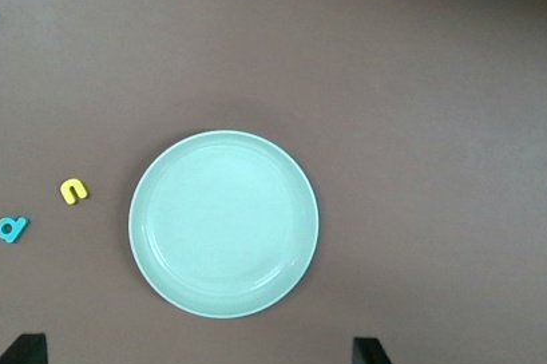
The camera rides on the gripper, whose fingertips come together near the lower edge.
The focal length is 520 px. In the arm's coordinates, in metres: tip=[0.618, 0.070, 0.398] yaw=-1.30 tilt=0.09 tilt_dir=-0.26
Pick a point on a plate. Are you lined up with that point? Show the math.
Plate: at (225, 210)
Where the gripper would land: (208, 201)
Gap right in the picture ~ 0.018 m
Gap up in the picture ~ -0.010 m
Picture right, in the arm's axes = (cos(yaw), sin(yaw)) = (cos(-1.30), sin(-1.30)) = (0.267, -0.964)
Picture up, in the arm's axes = (-sin(yaw), cos(yaw)) = (0.964, 0.267)
Move = gap right * picture right + gap up * picture up = 0.018 * (0.267, -0.964) + (-0.010) * (0.964, 0.267) = (-0.005, -0.020) m
Goal = tip + move = (0.618, 0.070) + (-0.005, -0.020) = (0.613, 0.050) m
Length of the move = sqrt((-0.005)**2 + (-0.020)**2) = 0.021 m
Lined up (within 0.02 m)? 0.021 >= 0.02, so no
